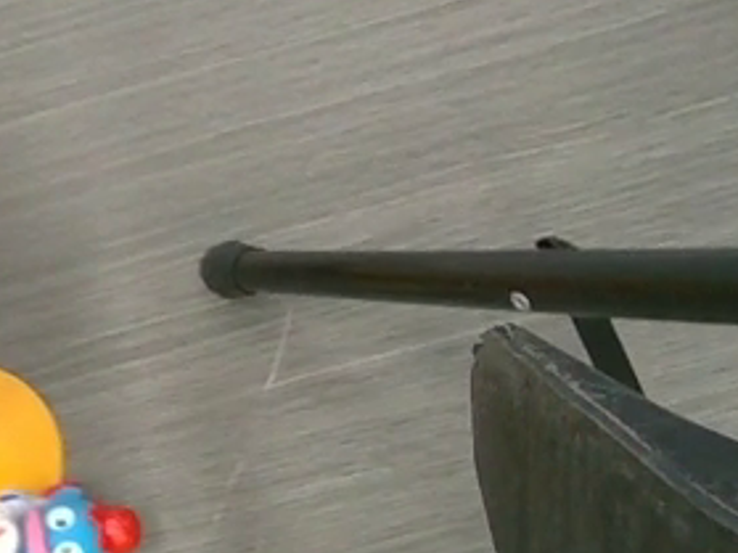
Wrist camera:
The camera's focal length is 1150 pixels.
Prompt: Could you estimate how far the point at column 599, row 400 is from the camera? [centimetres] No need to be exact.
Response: 12 centimetres.

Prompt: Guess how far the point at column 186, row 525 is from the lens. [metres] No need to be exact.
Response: 0.35 metres.

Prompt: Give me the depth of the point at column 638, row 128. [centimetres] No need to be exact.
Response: 40 centimetres.

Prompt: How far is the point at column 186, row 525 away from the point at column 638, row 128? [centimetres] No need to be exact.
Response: 20 centimetres.

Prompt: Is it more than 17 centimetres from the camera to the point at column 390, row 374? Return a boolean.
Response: True

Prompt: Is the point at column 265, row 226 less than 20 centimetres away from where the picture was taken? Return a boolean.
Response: False

